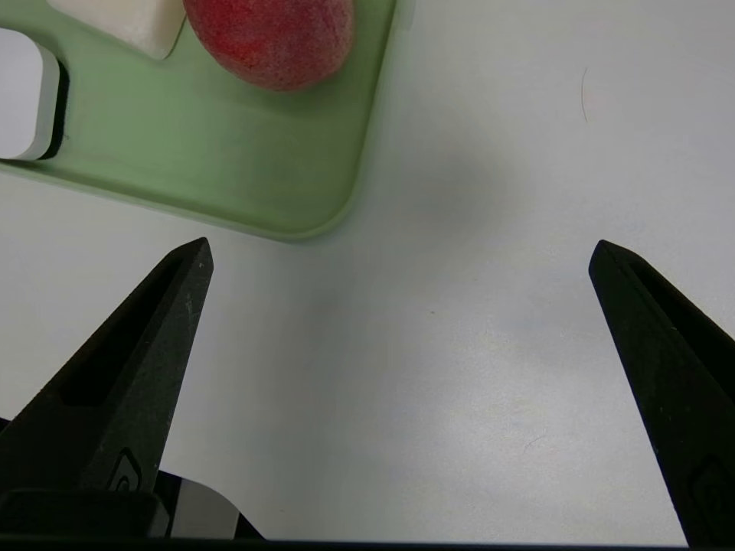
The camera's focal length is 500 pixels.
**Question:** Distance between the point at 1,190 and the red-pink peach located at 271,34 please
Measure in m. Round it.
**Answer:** 0.19 meters

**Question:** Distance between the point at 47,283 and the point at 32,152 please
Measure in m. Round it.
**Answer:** 0.07 meters

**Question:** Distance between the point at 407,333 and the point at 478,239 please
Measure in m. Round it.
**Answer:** 0.06 meters

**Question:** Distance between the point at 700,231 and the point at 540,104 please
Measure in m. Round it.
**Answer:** 0.09 meters

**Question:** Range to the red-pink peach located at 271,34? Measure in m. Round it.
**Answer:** 0.18 meters

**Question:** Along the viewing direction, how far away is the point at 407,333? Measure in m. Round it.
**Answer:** 0.24 meters

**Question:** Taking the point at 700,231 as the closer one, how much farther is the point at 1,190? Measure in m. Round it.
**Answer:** 0.04 meters

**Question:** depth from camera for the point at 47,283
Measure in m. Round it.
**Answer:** 0.27 meters

